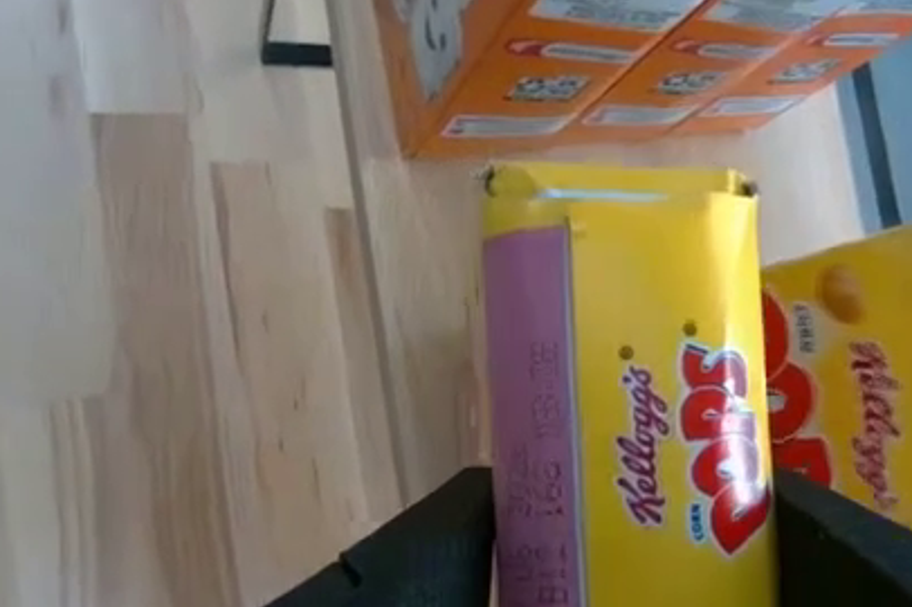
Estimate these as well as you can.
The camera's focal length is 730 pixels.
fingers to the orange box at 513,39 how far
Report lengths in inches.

~3.8 in

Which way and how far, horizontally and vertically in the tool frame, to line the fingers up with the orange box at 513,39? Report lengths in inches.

left 0.8 in and up 2.6 in

